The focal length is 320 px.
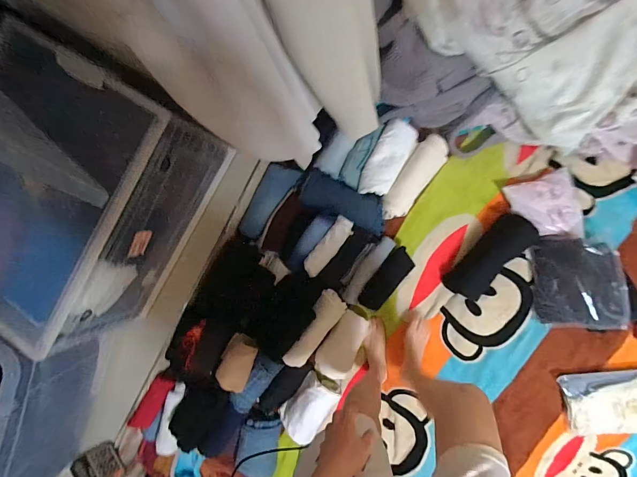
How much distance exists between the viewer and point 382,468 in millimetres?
524

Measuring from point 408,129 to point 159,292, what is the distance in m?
0.98

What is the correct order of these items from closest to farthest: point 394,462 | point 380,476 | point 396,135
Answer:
point 380,476 → point 396,135 → point 394,462

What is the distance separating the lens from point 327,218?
3.582 feet

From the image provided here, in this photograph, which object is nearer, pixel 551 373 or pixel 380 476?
pixel 380 476

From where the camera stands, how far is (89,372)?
1039 millimetres

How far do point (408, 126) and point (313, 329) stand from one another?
725mm

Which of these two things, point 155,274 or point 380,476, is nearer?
point 380,476

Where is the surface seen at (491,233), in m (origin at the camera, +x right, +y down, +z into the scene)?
(0.564, -0.017, 1.060)

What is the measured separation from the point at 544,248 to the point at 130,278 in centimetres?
120.7

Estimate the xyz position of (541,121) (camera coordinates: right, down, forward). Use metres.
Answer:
(0.601, -0.316, 0.872)

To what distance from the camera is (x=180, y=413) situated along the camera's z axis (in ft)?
3.85

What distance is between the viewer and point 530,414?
104.3 cm

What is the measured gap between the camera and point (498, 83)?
0.89m

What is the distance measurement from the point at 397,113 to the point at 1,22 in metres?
1.03

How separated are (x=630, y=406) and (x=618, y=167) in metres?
0.72

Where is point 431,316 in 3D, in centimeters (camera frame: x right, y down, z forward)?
(37.8, 26.2, 108.2)

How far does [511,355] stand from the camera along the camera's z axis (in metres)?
1.06

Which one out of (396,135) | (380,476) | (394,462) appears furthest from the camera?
(394,462)

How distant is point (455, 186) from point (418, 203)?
0.428ft

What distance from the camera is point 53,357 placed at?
82.7 centimetres

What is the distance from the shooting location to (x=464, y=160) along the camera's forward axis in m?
1.04

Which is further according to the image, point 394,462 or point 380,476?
point 394,462
